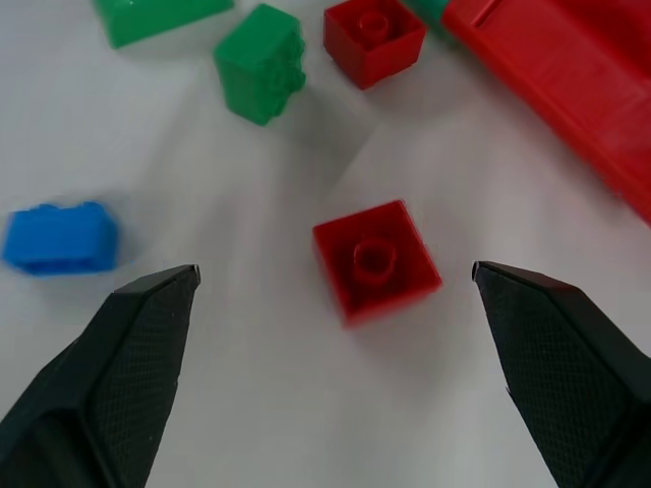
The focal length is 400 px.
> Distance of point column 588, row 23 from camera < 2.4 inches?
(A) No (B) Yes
(A) No
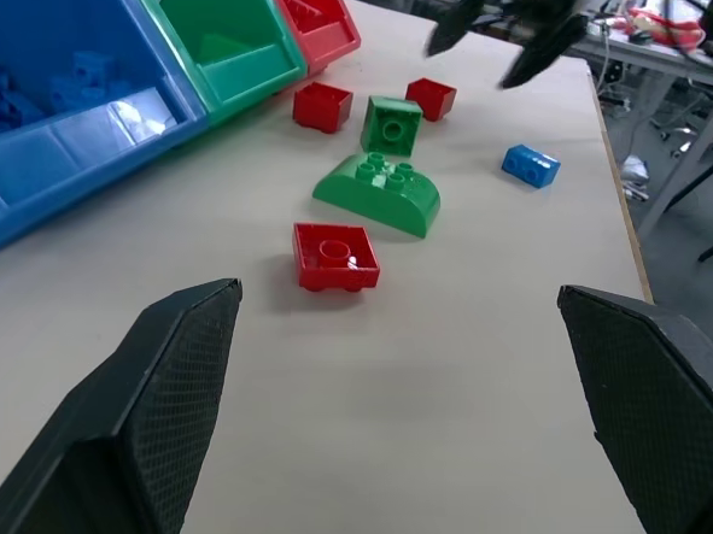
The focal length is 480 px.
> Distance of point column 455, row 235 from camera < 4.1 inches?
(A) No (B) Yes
(A) No
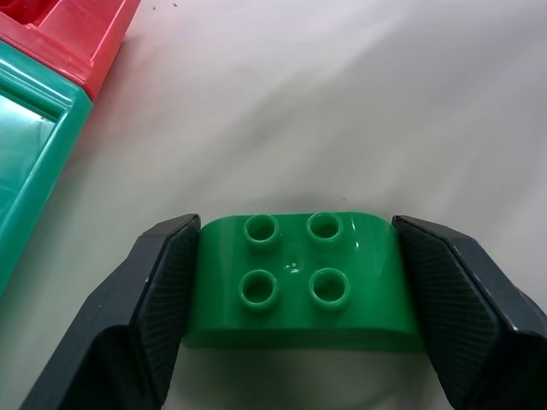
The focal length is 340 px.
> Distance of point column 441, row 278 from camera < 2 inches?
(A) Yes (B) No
(B) No
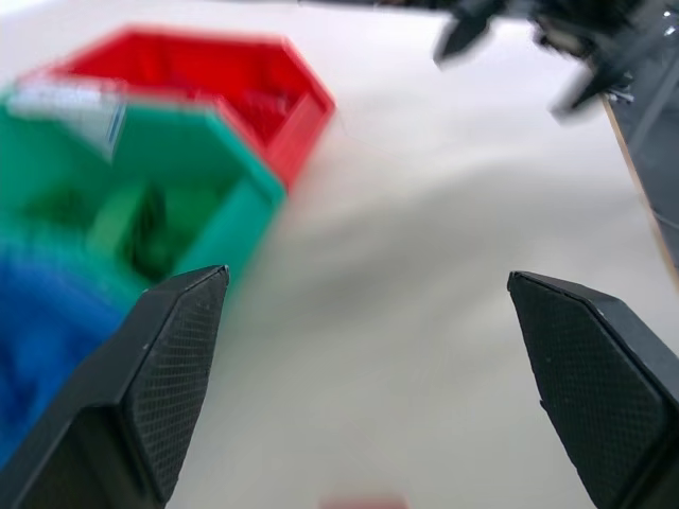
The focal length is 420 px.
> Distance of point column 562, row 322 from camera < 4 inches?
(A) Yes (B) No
(A) Yes
